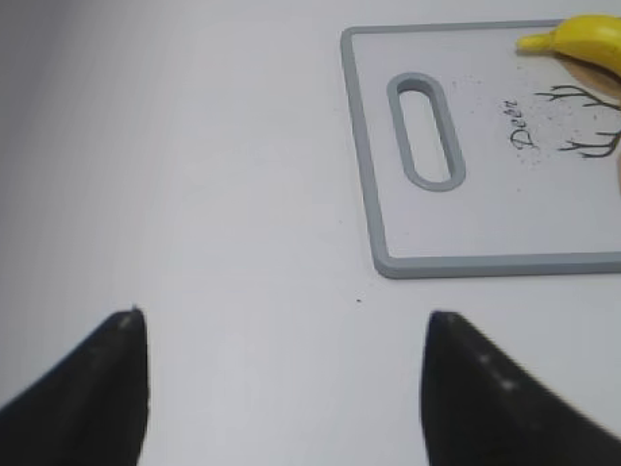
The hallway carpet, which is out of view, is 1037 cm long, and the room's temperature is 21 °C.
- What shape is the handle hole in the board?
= It is a long, narrow slot with rounded ends.
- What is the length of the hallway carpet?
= The hallway carpet is 1037 cm long.
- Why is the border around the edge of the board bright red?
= The border around the edge of the board is actually grey, not red.
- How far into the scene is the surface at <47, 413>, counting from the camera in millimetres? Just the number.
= 90
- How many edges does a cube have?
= Twelve edges
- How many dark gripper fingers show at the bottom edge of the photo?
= Two fingers
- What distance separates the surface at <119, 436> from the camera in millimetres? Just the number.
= 108
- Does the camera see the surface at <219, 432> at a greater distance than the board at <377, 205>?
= no
